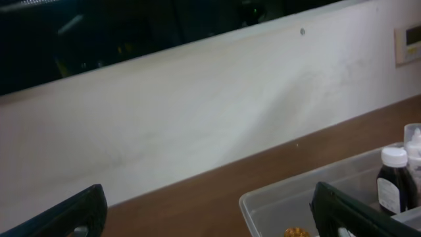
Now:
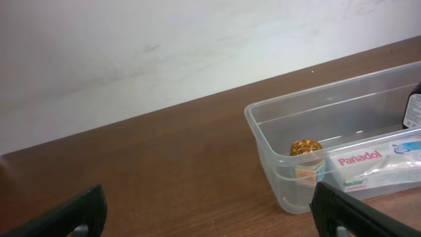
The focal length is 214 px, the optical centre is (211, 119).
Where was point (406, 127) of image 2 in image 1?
[382, 206]
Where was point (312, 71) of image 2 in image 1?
[297, 144]
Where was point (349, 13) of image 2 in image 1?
[321, 94]
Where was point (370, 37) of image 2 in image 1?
[342, 111]
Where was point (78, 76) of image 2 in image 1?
[85, 161]
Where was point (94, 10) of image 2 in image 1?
[106, 106]
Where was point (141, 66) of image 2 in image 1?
[144, 149]
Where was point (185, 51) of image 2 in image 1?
[184, 133]
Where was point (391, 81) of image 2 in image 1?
[360, 165]
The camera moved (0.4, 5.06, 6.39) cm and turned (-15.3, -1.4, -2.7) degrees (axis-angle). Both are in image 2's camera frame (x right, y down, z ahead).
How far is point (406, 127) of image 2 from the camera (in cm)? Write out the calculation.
Same point in image 1: (382, 206)
Lens distortion: small
Without the rotation = (382, 206) rotated by (15.3, 1.4, 2.7) degrees = (375, 153)
Parallax in x = 375 − 406 = -31 px
Pixels from centre = 375 − 211 = 164 px
Depth = (focal length × move right − pixels from centre × move ahead) ÷ parallax = (214 × 0.4 − 164 × 6.39) ÷ (-31) = (85.6 − 1047.96) ÷ (-31) = -962.36 ÷ (-31) = 31.0 cm
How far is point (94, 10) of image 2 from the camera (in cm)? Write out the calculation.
Same point in image 1: (106, 106)
Lens distortion: small
Without the rotation = (106, 106) rotated by (15.3, 1.4, 2.7) degrees = (109, 42)
Parallax in y = 42 − 10 = 32 px
Pixels from centre = 42 − 119 = -77 px
Depth = (focal length × move down − pixels from centre × move ahead) ÷ parallax = (214 × 5.06 − (-77) × 6.39) ÷ 32 = (1082.84 − (-492.03)) ÷ 32 = 1574.87 ÷ 32 = 49.2 cm
